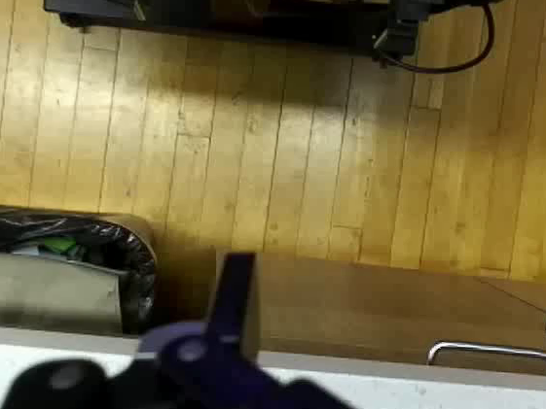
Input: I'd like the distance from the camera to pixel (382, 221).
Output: approx. 1.28m
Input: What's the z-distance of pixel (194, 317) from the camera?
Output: approx. 1.26m
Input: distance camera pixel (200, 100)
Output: approx. 1.25m
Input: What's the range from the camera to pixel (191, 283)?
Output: approx. 1.26m
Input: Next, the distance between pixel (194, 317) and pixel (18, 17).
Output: approx. 0.59m
